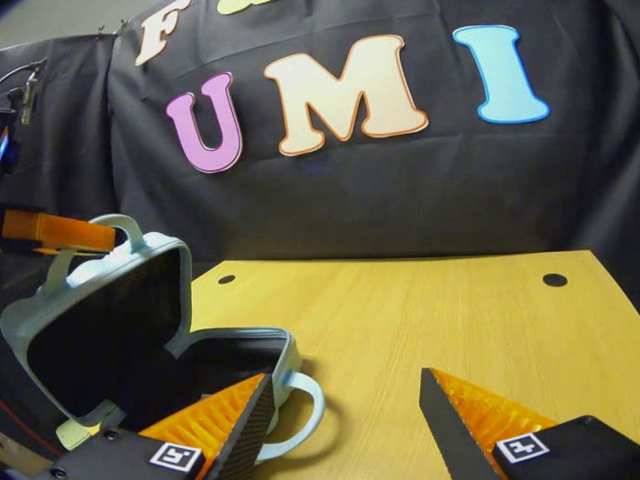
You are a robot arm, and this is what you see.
**Question:** Would you say the base handle located at column 300, row 416 lies more than 8.9 in from where the camera is?
[a] No
[b] Yes
**Answer:** [b]

**Question:** How far away from the viewer does the bench located at column 445, row 356 sit?
[a] 9 in
[b] 16 in
**Answer:** [b]

**Question:** Compare the depth of the surface at column 212, row 329 and the surface at column 312, row 463; which is closer to the camera?
[a] the surface at column 312, row 463
[b] the surface at column 212, row 329
**Answer:** [a]

**Question:** The surface at column 320, row 319 and the surface at column 473, row 211: distance?
[a] 10 in
[b] 31 in
[c] 6 in
[d] 18 in
**Answer:** [d]

**Question:** checking depth order, the surface at column 473, row 211 or the surface at column 547, row 283 nearer the camera?
[a] the surface at column 547, row 283
[b] the surface at column 473, row 211
**Answer:** [a]

**Question:** The surface at column 320, row 155: less than 21 in from camera?
[a] Yes
[b] No
**Answer:** [b]

